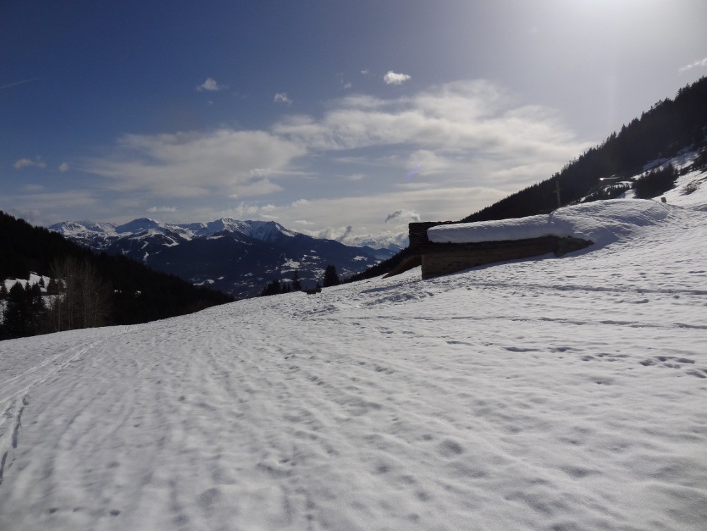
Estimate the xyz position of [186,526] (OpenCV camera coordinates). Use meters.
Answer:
(-1.84, 2.87, 3.86)

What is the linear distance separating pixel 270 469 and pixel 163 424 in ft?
10.9

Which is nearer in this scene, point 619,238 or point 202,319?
point 619,238

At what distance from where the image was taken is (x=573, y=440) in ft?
13.6

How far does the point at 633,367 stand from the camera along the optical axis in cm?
604

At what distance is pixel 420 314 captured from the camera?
13883 mm

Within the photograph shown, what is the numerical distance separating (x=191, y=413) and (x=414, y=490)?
537 centimetres

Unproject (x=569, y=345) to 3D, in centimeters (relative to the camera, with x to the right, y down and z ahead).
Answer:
(474, 175, 770)

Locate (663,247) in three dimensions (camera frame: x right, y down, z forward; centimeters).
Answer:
(1462, -83, 1652)

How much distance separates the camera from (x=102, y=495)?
4.75 meters

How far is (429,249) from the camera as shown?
2389 centimetres

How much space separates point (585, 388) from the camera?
5492 millimetres

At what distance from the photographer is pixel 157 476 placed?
4.98 m

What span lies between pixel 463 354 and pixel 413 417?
3.24m

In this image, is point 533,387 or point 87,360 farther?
point 87,360

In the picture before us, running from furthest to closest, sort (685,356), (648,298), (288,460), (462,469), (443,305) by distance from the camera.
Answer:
(443,305)
(648,298)
(685,356)
(288,460)
(462,469)

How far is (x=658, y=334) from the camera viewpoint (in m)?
7.54

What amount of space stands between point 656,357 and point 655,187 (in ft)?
186

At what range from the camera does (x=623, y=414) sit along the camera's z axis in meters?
4.55

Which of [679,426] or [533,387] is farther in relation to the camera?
[533,387]

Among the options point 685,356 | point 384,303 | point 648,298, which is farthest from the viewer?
point 384,303

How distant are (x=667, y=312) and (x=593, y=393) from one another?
5.78 meters

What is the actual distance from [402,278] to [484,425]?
2383cm
